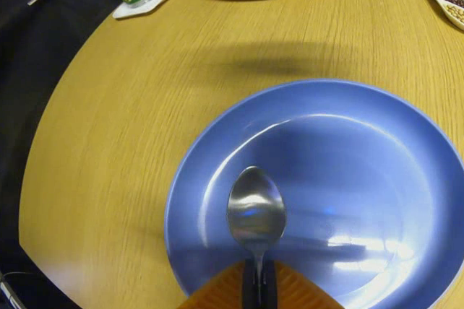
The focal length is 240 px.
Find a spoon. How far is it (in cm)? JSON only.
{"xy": [254, 200], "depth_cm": 15.7}
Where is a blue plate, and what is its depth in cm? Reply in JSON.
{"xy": [358, 157], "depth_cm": 15.8}
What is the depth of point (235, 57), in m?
0.21
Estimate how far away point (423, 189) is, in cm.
14.1
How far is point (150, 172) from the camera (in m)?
0.20
